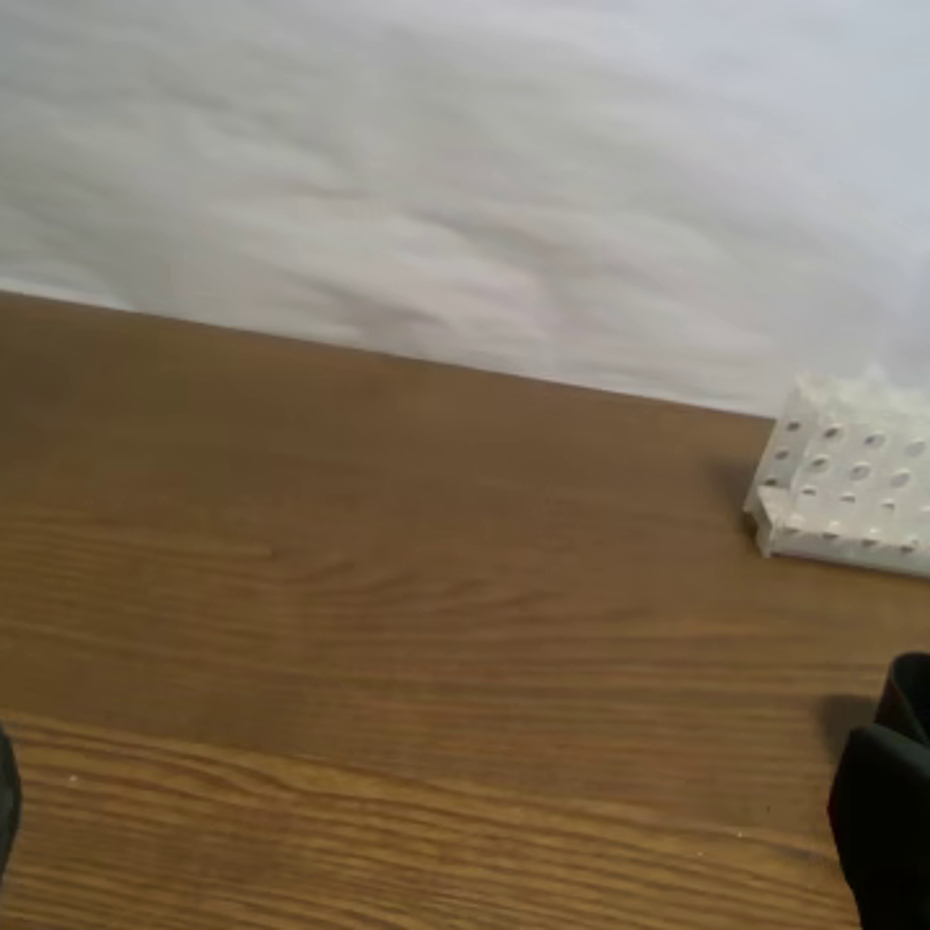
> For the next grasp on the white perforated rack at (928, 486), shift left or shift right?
Right.
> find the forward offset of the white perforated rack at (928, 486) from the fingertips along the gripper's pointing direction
34.2cm.
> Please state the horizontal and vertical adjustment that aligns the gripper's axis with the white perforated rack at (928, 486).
Right by 25.3cm, down by 13.6cm.
